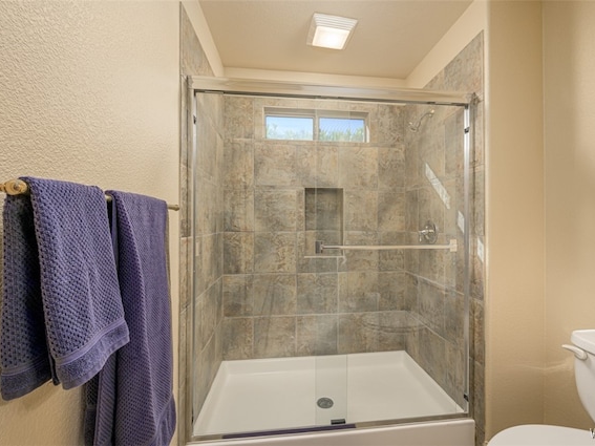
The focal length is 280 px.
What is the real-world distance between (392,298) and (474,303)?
1.54 feet

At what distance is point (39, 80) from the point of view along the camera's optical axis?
57cm

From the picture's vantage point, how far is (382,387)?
1.70 metres

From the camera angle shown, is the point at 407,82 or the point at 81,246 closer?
the point at 81,246

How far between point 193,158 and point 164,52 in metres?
0.48

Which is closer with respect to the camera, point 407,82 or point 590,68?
point 590,68

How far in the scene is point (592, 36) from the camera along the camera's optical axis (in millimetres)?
1123

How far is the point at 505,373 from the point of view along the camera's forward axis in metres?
1.36

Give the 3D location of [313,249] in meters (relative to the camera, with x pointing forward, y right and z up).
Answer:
(1.68, 0.10, -0.16)

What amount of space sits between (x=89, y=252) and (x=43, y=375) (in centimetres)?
22

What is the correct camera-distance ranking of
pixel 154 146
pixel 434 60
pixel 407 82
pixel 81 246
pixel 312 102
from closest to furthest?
1. pixel 81 246
2. pixel 154 146
3. pixel 312 102
4. pixel 434 60
5. pixel 407 82

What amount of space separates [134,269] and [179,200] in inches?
28.6

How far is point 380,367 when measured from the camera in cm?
179

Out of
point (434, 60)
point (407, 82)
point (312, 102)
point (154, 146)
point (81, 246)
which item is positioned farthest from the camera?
point (407, 82)

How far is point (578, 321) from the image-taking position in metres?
1.19

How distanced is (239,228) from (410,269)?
115 centimetres

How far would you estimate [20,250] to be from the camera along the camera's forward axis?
47cm

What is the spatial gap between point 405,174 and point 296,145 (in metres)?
0.73

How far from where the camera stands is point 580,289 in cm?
118

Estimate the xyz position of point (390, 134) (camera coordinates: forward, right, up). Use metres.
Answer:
(1.70, 0.59, 0.55)

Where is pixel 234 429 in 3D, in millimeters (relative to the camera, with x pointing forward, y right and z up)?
(1444, -320, -1069)

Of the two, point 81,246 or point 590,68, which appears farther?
point 590,68

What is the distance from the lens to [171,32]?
1211 mm
